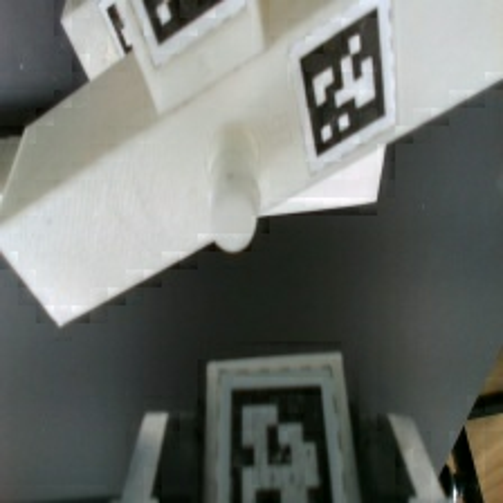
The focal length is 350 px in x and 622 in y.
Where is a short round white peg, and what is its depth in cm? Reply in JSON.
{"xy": [232, 191], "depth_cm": 8.9}
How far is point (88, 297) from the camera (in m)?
0.122
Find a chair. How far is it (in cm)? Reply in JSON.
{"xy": [158, 169], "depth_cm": 10.2}
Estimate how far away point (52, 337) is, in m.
0.309
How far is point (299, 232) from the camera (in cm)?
26.5
